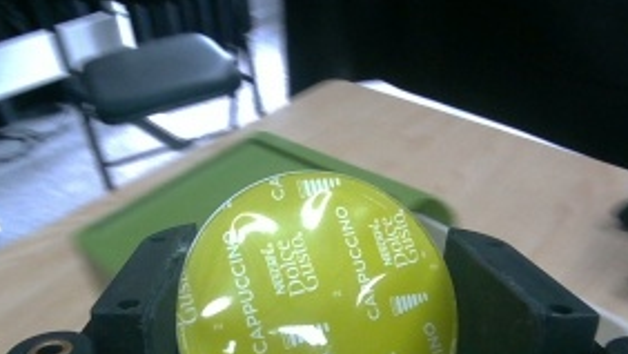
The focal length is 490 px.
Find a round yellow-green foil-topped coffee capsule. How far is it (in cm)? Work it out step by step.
Location: (317, 303)
Endpoints: (179, 320), (455, 320)
Span in pixels = 455 - 179 = 276 px
Physical span ≈ 5.1 cm
Depth = focal length · physical span / span in pixels = 490 · 5.1 / 276 = 9.1 cm
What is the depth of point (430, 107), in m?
0.581
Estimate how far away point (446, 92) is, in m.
1.377
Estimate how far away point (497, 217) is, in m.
0.425
